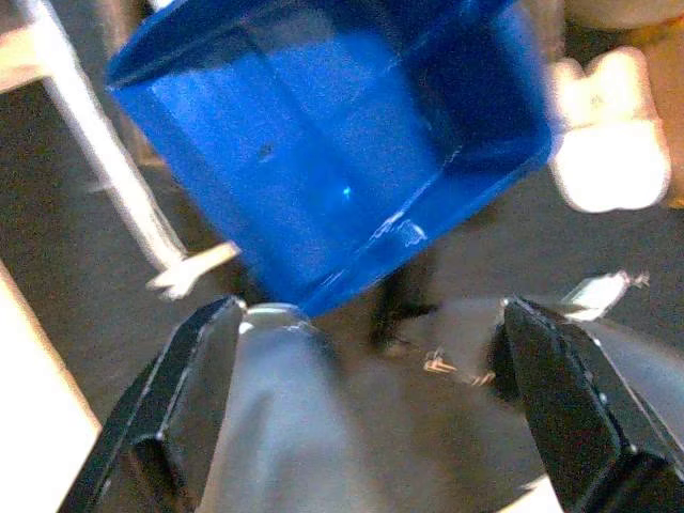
How far is the dustpan bin at (320, 140) from me, looking through this camera?
44.0cm
What is the depth value of the point at (46, 345)?
58.7cm
Do you think the point at (572, 78) or the point at (232, 199) is closer to the camera?
the point at (232, 199)
